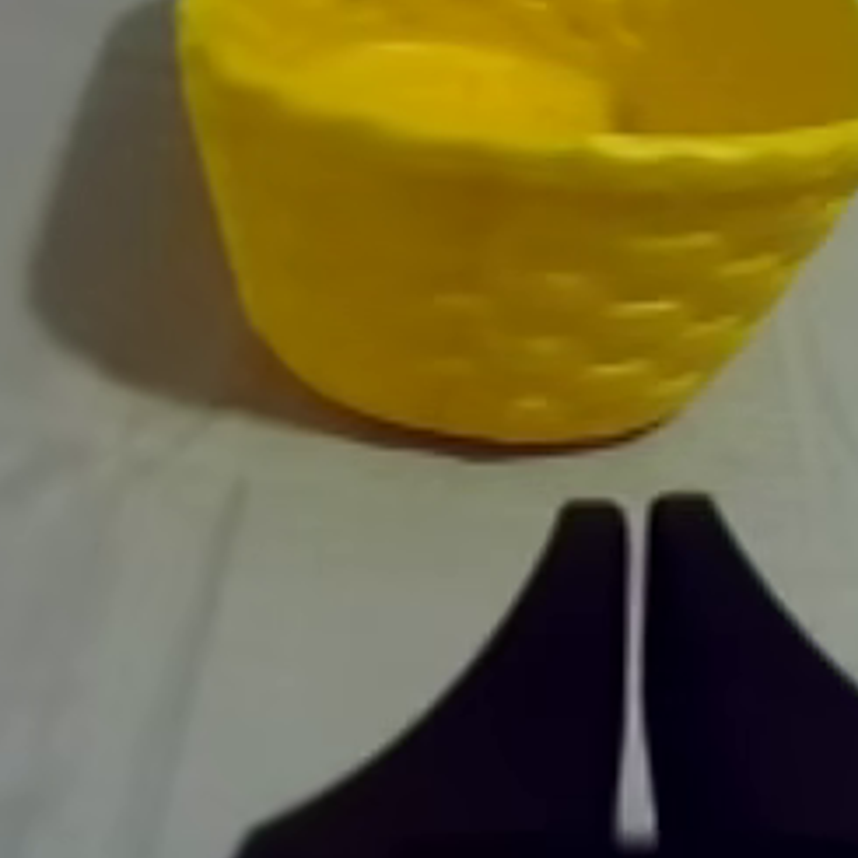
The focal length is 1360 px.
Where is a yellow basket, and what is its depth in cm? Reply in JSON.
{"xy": [548, 78], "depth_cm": 52.9}
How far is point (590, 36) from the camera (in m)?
0.529
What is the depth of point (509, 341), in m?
0.341
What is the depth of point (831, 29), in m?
0.406
